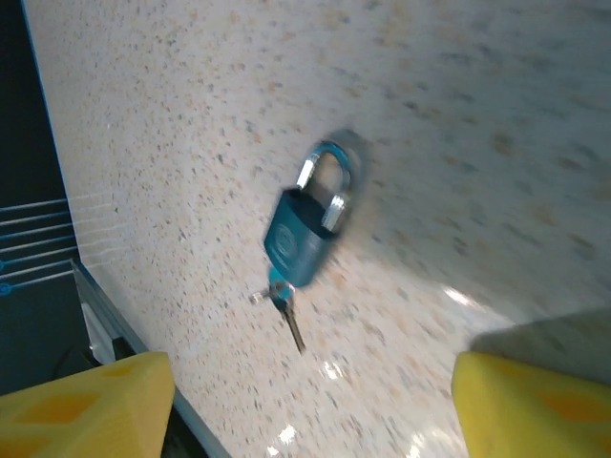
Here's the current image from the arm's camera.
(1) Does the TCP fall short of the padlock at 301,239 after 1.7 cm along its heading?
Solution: yes
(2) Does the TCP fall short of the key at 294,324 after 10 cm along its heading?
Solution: no
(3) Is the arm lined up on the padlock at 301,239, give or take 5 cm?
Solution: yes
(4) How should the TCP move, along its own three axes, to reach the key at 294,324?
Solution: left: 0.6 cm / down: 2.5 cm / forward: 4.7 cm
